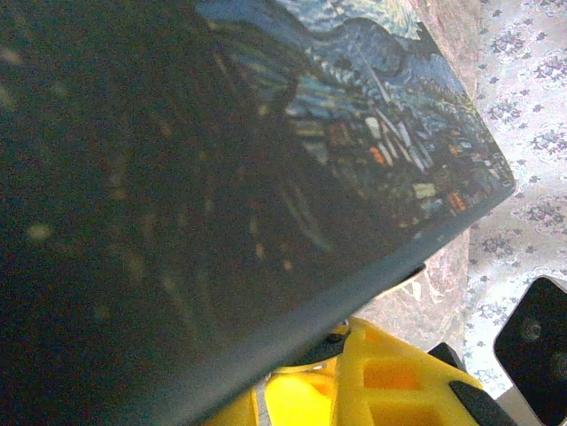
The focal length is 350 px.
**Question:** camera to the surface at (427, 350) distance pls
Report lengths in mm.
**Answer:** 433 mm.

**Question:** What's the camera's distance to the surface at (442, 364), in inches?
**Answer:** 2.7 in.

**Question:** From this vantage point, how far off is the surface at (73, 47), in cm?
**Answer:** 5.5 cm.

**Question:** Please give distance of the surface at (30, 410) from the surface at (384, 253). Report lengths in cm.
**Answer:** 6.3 cm.

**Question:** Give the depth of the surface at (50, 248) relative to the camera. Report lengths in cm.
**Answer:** 4.7 cm.

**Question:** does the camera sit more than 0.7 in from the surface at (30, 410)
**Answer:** Yep.

